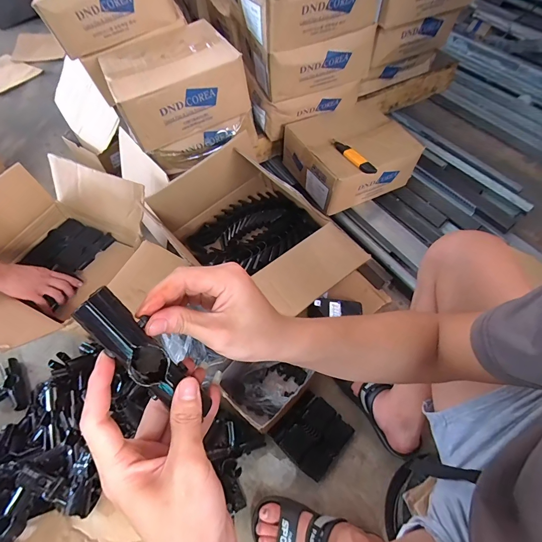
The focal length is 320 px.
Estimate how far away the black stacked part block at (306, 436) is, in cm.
69.1
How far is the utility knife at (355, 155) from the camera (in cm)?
89.5
